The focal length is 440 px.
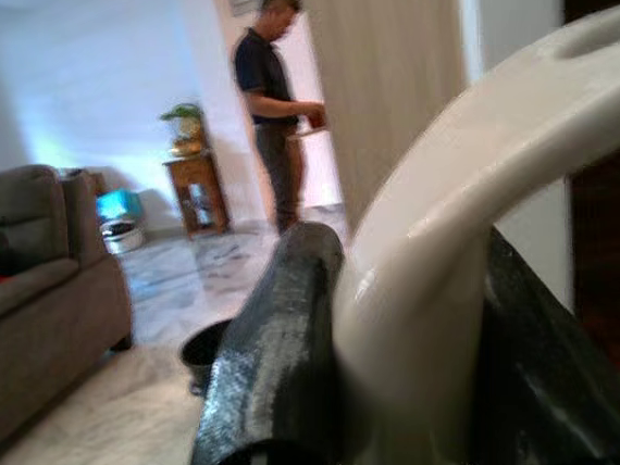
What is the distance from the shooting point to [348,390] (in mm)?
65

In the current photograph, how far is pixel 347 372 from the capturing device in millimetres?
65

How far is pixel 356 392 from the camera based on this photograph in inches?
2.55

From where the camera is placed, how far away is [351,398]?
6.5 centimetres

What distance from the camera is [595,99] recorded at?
0.280 ft

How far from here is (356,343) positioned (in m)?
0.07
